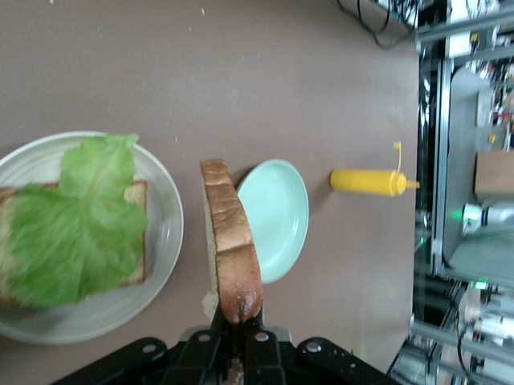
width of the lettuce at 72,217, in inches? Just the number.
4.8

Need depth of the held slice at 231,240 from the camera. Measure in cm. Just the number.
14.6

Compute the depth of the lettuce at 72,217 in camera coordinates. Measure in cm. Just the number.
28.1

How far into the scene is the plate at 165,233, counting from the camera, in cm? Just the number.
37.7

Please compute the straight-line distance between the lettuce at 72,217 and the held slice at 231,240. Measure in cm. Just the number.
20.6

